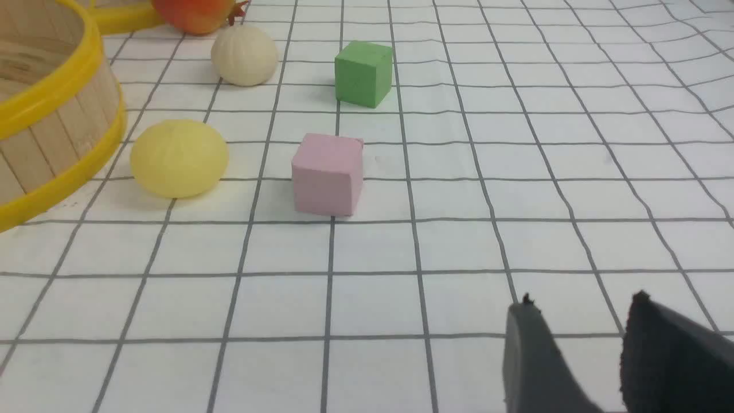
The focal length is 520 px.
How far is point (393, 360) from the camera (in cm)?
23.8
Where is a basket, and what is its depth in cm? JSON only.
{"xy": [62, 106], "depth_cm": 29.5}
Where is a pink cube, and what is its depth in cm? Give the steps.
Position in the image: (327, 159)
Opposite edges: (325, 214), (329, 135)
Size in the image = sqrt((329 - 325)**2 + (214 - 135)**2) = 79 px
Real size ~ 4.6 cm
Depth = focal length * real size / size in the image = 520 * 4.6 / 79 = 30.3 cm
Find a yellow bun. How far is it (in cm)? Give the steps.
Position in the image: (179, 155)
Opposite edges: (179, 119), (179, 197)
Size in the image = 197 - 119 = 78 px
Real size ~ 4.6 cm
Depth = focal length * real size / size in the image = 520 * 4.6 / 78 = 30.7 cm
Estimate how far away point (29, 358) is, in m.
0.237
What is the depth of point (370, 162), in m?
0.346
